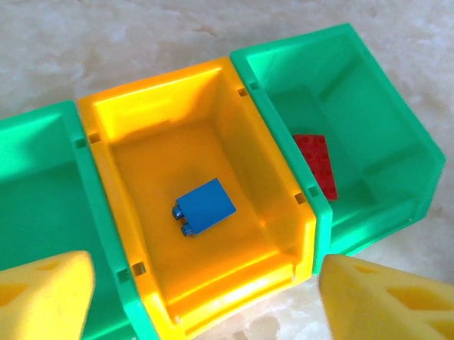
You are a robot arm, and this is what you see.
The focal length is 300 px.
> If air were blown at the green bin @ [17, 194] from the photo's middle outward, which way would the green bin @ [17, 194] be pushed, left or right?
left
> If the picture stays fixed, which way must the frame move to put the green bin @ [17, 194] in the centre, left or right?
left
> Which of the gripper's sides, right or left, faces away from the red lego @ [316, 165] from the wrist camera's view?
left
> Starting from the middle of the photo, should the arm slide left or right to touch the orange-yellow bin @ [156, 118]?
left
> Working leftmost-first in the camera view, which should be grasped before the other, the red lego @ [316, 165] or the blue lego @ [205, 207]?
the blue lego
